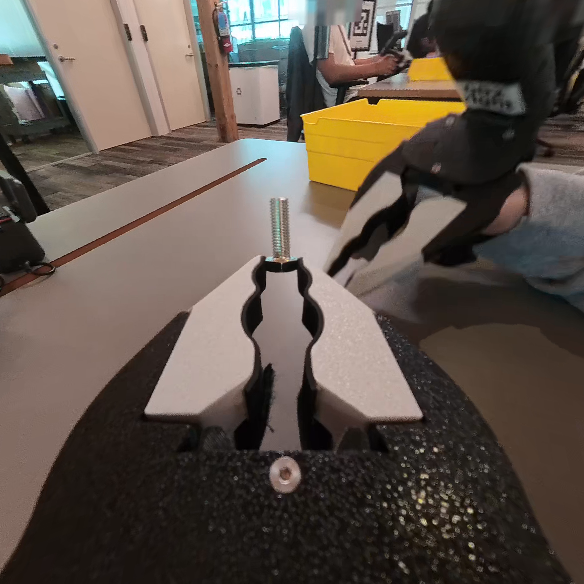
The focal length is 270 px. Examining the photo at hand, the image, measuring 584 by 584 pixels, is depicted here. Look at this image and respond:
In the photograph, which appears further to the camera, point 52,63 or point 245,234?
point 52,63

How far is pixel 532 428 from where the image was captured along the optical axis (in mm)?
168

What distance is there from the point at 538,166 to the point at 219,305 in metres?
0.721

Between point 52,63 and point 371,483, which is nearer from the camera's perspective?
point 371,483

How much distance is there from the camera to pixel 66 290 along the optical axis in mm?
269

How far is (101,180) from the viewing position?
8.166 ft

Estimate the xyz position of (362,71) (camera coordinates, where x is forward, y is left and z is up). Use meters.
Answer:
(1.687, -0.433, 1.377)

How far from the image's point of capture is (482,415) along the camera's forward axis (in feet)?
0.570

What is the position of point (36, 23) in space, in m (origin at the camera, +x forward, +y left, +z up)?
(2.466, 2.481, 2.591)

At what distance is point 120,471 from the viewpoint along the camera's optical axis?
0.053 meters

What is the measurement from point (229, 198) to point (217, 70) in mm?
3497

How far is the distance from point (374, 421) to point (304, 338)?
157 millimetres

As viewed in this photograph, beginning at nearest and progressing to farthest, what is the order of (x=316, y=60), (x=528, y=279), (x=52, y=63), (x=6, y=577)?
(x=6, y=577)
(x=528, y=279)
(x=316, y=60)
(x=52, y=63)

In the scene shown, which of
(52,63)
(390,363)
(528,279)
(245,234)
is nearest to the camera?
(390,363)

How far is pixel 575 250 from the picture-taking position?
0.207 meters

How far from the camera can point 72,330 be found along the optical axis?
0.229m

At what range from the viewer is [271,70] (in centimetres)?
385.8

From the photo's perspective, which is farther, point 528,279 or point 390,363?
point 528,279

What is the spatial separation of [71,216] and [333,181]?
1.376 feet

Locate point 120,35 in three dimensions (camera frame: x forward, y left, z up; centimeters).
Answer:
(314.5, 209.4, 311.0)

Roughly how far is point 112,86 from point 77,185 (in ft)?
5.908

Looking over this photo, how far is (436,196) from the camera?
205 millimetres

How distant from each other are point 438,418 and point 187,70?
552.0 centimetres
